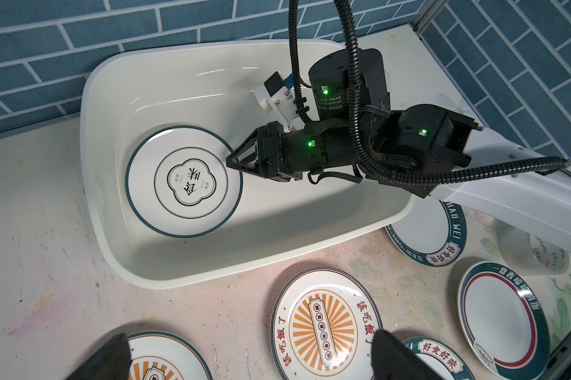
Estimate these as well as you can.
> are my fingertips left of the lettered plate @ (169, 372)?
nope
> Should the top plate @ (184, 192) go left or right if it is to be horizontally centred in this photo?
right
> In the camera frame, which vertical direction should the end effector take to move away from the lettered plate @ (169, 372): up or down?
up
